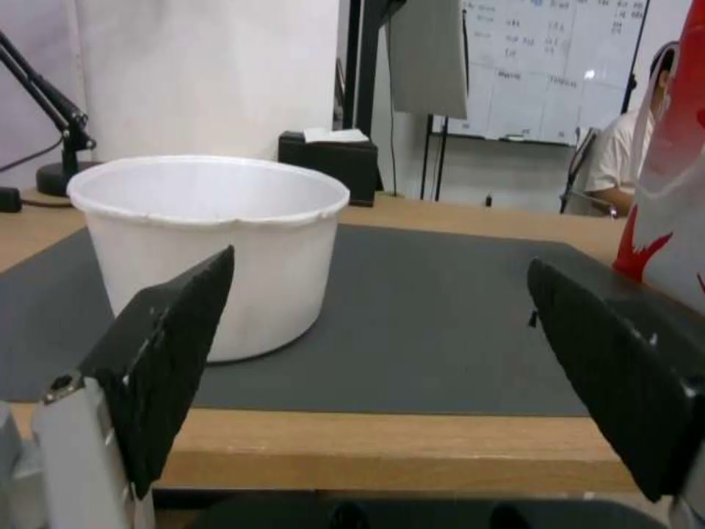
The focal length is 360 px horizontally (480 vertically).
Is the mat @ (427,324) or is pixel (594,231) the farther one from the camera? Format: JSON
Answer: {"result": "pixel (594,231)"}
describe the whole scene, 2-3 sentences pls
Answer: A wooden table with a dark grey mat on it is seen between two black gripper fingers. A white round tub sits on the left of the mat, and a red and white item is partly visible at the right edge. Behind the table are a black lamp-style arm, a black box, a whiteboard with writing and a seated person.
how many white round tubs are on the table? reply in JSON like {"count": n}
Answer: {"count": 1}
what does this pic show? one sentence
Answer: A gripper's view of a wooden tabletop with a white plastic tub on a dark grey mat, in a room with a whiteboard and a person sitting in the background.
